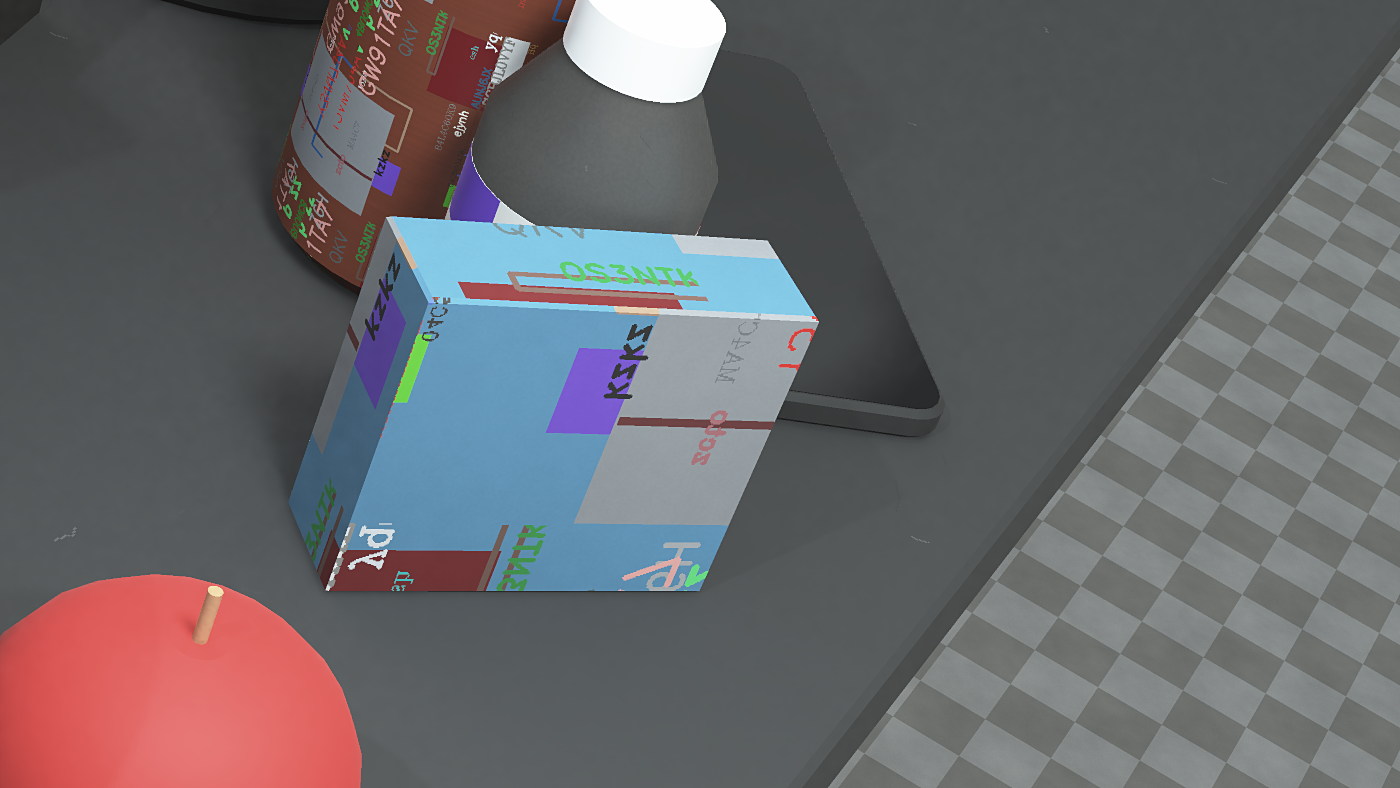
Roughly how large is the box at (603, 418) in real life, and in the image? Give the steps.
True size ≈ 8.9 cm
Opposite edges: (323, 401), (770, 429)
Apparent size = √((770 − 323)² + (429 − 401)²) = 448 px
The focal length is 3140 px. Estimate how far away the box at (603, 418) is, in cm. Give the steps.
Distance = focal length × true size ÷ apparent size = 3140 × 8.9 ÷ 448 = 62.4 cm
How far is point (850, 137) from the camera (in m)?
0.838
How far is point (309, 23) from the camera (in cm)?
78.7
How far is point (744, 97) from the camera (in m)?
0.818
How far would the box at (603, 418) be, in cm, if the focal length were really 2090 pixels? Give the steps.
Distance = focal length × true size ÷ apparent size = 2090 × 8.9 ÷ 448 = 41.5 cm
